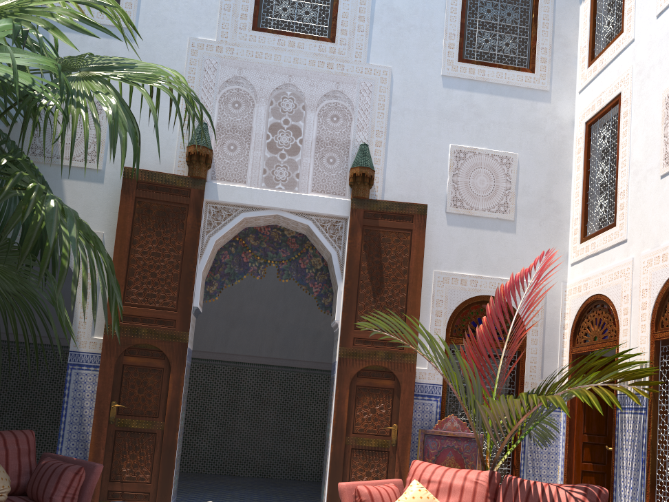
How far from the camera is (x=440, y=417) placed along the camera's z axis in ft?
14.4

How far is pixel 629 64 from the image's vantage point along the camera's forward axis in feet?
14.6

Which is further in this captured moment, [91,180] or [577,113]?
[577,113]

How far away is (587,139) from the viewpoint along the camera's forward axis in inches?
192

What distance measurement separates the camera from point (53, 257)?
4.05 m

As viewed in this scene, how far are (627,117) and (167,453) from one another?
392 cm

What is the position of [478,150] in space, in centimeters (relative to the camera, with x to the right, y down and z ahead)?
(113, -77, 495)

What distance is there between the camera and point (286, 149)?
475 cm

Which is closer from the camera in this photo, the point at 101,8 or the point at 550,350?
the point at 101,8

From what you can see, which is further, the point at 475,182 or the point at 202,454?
the point at 202,454

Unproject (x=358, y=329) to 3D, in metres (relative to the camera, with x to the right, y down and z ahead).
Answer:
(0.18, 0.57, 4.40)

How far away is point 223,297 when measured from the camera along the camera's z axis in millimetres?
7171

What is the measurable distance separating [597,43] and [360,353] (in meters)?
3.12

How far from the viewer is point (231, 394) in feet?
22.6

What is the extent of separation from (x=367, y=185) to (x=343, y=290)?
81cm

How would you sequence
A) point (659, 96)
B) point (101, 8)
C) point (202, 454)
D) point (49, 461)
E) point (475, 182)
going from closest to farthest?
1. point (49, 461)
2. point (101, 8)
3. point (659, 96)
4. point (475, 182)
5. point (202, 454)

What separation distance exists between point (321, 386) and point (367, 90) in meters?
3.55

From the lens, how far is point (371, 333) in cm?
418

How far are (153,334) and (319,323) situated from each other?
325 cm

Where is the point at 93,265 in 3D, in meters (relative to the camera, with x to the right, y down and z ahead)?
(-1.41, 0.09, 3.54)

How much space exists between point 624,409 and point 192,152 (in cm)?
343

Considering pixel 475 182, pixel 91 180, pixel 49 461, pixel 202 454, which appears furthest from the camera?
pixel 202 454

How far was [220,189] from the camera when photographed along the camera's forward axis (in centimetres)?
459
